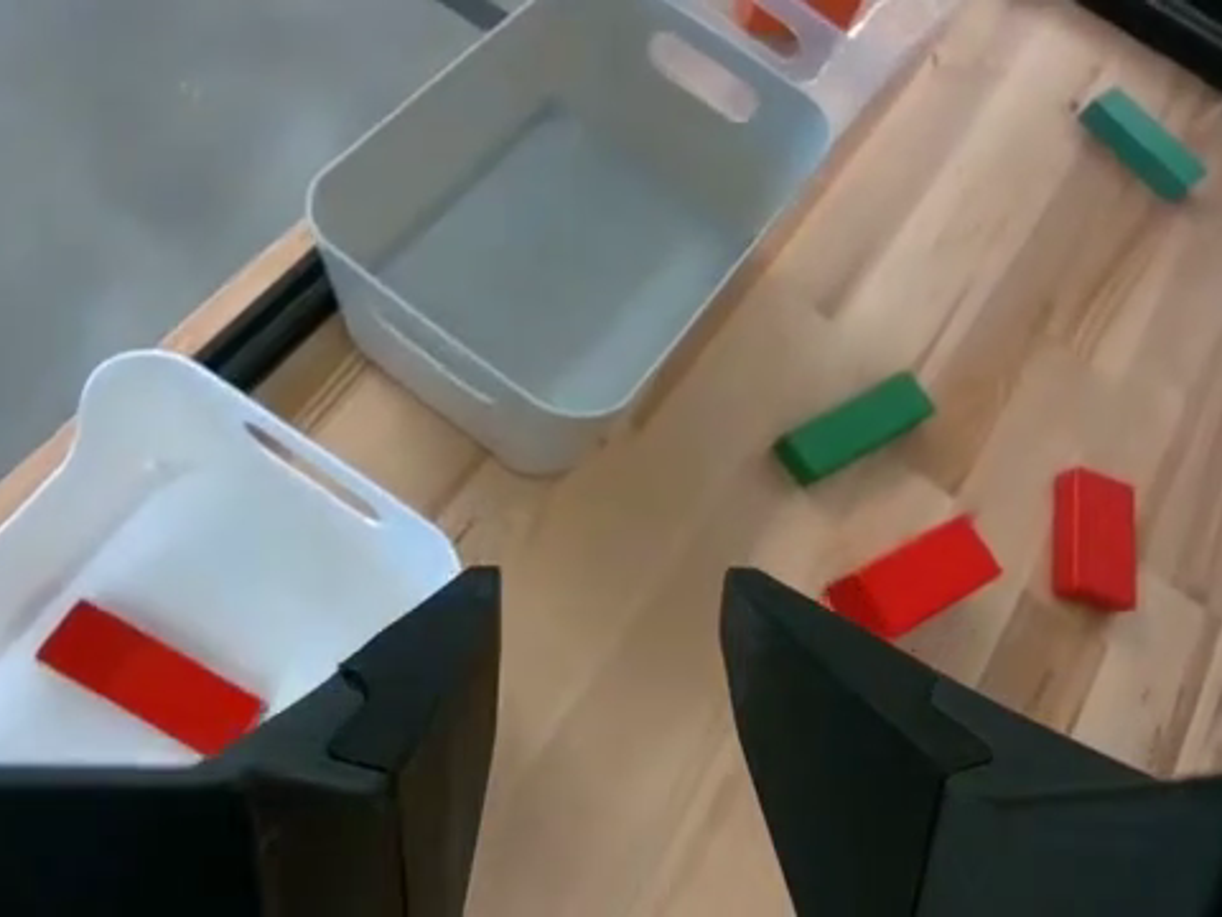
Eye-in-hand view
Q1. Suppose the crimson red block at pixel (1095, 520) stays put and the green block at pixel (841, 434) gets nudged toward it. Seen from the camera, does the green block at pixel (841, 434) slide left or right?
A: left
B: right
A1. B: right

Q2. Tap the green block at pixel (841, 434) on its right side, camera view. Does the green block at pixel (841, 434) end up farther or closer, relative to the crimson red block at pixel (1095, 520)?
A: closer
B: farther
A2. B: farther

